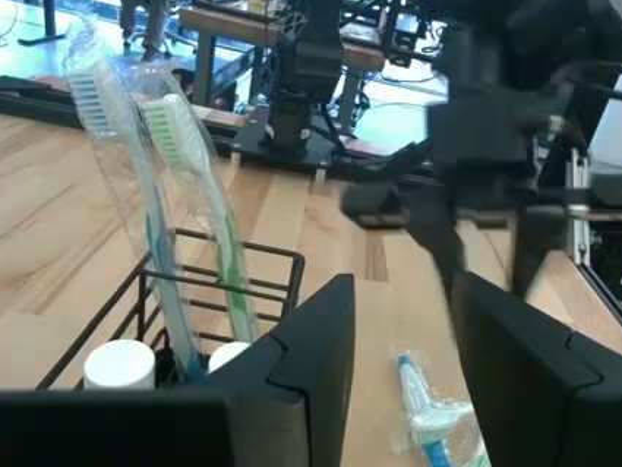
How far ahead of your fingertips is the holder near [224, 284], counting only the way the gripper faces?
93 millimetres

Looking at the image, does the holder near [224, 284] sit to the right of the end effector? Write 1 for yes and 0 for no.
0

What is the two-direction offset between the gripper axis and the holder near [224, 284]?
75 millimetres left; 51 millimetres down

